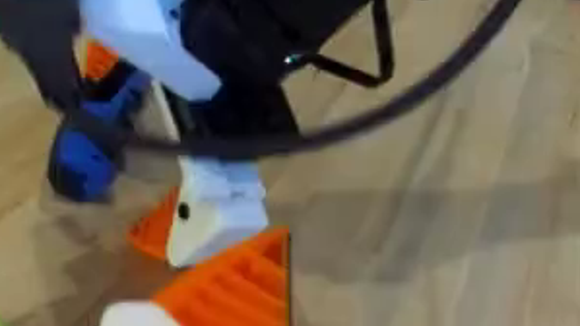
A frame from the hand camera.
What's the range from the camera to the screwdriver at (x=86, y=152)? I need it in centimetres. It's 44.9 cm away.
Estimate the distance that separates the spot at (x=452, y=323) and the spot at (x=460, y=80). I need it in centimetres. They're about 31.8 cm apart.
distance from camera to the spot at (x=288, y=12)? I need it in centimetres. That's 32.5 cm.
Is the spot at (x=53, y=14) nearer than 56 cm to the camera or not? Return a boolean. True
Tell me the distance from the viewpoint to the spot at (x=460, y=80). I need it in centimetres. I'd say 66.1 cm.
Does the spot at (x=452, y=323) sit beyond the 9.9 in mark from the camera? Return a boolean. True
